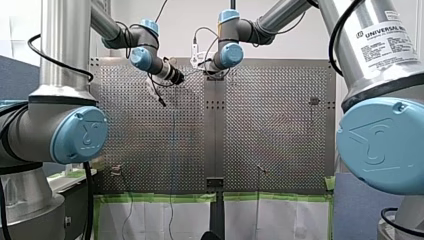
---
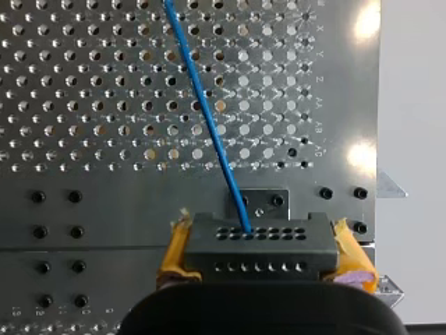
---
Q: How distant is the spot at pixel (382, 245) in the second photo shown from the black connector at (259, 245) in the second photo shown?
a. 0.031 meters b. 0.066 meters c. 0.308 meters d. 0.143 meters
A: c. 0.308 meters
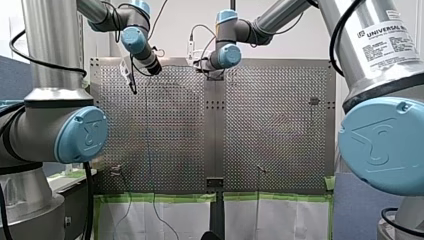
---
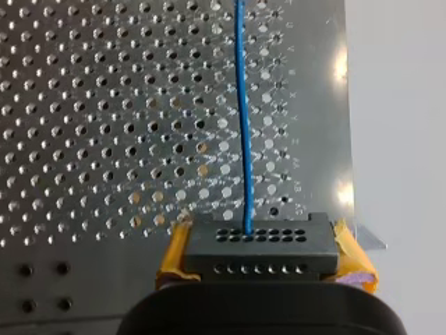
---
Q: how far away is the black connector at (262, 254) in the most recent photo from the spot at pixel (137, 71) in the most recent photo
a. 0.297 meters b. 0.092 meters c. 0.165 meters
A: a. 0.297 meters
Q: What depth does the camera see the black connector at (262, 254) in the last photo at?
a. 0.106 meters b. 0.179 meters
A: a. 0.106 meters
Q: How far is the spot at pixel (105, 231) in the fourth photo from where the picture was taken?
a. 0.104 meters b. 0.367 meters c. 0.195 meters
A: b. 0.367 meters
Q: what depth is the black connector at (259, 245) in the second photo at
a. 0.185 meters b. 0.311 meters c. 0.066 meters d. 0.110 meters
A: d. 0.110 meters
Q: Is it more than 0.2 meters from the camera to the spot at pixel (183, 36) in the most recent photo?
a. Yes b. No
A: a. Yes
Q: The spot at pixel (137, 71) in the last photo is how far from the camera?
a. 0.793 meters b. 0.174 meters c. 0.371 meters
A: c. 0.371 meters
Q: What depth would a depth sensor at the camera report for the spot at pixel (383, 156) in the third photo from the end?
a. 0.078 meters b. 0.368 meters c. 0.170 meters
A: b. 0.368 meters
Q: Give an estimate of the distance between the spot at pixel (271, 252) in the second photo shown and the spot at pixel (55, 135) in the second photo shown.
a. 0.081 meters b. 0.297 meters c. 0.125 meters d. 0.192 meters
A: b. 0.297 meters
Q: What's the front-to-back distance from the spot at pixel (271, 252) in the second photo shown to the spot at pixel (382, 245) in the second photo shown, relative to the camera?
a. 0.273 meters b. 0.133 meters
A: a. 0.273 meters
